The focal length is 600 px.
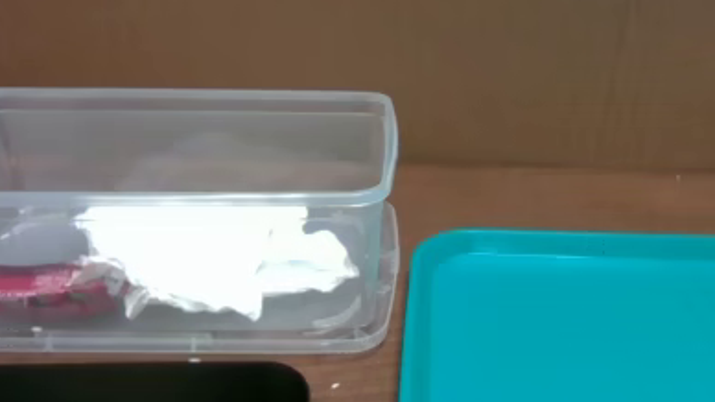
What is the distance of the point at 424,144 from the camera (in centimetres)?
61.6

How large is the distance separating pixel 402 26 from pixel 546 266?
0.875 feet

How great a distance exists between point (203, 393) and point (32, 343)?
0.456 feet

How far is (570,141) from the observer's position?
0.592 meters

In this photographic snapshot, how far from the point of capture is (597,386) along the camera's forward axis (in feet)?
1.053

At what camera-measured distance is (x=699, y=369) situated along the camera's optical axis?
12.84 inches

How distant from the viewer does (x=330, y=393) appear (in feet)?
1.097

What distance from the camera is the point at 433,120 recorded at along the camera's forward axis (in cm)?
60.3

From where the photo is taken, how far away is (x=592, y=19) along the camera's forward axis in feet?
1.762

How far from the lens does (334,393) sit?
0.334m

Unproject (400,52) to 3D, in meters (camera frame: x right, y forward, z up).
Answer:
(0.043, 0.577, 0.140)

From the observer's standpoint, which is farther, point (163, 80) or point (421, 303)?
point (163, 80)

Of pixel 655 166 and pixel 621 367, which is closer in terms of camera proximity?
pixel 621 367

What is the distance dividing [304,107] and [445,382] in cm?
24.8

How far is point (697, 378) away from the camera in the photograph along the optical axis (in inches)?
12.59

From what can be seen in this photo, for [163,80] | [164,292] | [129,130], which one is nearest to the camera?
[164,292]

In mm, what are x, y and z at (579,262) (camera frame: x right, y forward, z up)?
(169, 436, -47)

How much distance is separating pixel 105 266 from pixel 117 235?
2.7 centimetres

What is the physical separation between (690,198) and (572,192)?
0.372 feet

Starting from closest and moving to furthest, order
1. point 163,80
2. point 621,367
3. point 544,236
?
point 621,367 → point 544,236 → point 163,80

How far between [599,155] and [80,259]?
18.72 inches

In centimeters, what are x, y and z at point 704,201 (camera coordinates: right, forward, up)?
(32.6, 52.5, 0.0)

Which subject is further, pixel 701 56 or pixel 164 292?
pixel 701 56
